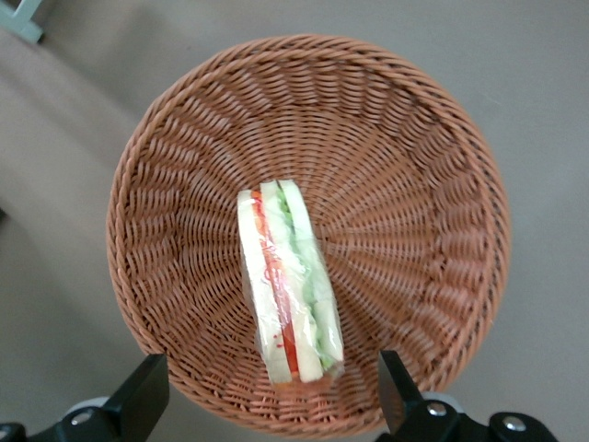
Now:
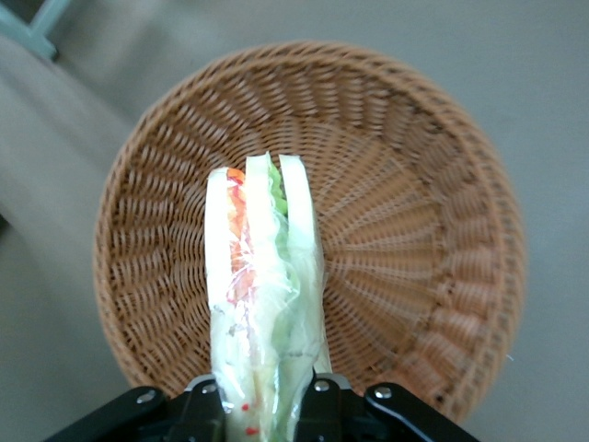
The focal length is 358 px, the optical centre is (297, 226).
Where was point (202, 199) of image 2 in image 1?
[208, 188]
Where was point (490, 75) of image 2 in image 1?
[479, 65]
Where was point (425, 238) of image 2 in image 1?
[420, 219]
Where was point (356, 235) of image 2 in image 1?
[357, 218]
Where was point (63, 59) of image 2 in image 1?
[50, 41]
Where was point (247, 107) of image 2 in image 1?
[250, 97]
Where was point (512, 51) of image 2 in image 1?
[498, 41]
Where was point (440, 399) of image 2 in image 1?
[434, 361]
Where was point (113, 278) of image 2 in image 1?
[128, 267]
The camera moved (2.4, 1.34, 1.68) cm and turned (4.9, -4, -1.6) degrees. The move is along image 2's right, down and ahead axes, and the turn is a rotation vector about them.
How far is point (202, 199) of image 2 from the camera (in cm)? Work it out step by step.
Match in image 1: (208, 188)
Lens distortion: small
With the camera's turn undone = (208, 188) rotated by (-4.9, 4, 1.6) degrees = (235, 217)
Parallax in x = 235 - 202 = 33 px
Pixels from centre = 235 - 297 = -62 px
Depth = (focal length * move right - pixels from centre * move ahead) / parallax = (358 * 2.4 - (-62) * 1.68) / 33 = (859.2 - (-104.16)) / 33 = 963.36 / 33 = 29.2 cm
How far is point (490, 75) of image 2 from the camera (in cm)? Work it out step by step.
Match in image 1: (479, 65)
Lens distortion: small
With the camera's turn undone = (479, 65) rotated by (-4.9, 4, 1.6) degrees = (509, 101)
Parallax in y = 101 - 75 = 26 px
Pixels from centre = 101 - 226 = -125 px
Depth = (focal length * move down - pixels from centre * move ahead) / parallax = (358 * 1.34 - (-125) * 1.68) / 26 = (479.72 - (-210)) / 26 = 689.72 / 26 = 26.5 cm
